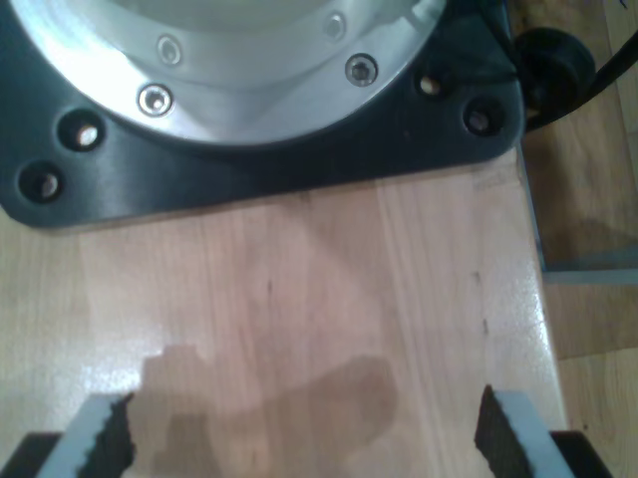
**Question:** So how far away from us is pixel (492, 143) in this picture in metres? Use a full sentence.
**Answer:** Pixel (492, 143) has a depth from the camera of 0.172 metres.

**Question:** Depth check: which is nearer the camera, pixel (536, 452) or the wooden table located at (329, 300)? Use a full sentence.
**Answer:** For pixel (536, 452) versus the wooden table located at (329, 300), closer to the camera is pixel (536, 452).

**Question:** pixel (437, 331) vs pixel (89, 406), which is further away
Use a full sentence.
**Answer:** Out of pixel (437, 331) and pixel (89, 406), the one further from the camera is pixel (437, 331).

